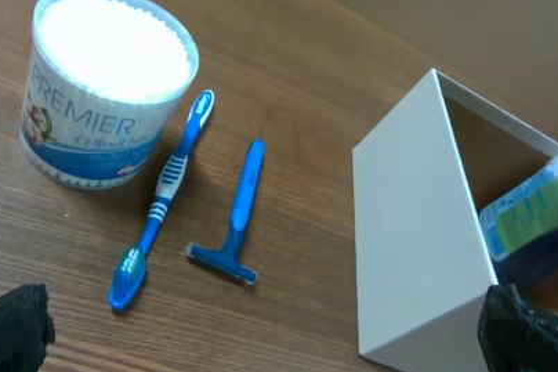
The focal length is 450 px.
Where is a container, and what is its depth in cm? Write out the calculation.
Pixel: (90, 133)
Edge pixels: (28, 78), (180, 96)
Span in pixels = √((180 − 28)² + (96 − 78)²) = 153 px
True span ≈ 7.0 cm
Distance = focal length × true span ÷ span in pixels = 450 × 7.0 ÷ 153 = 20.6 cm
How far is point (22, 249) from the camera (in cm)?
21.4
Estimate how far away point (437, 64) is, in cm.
64.0
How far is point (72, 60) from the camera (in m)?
0.200
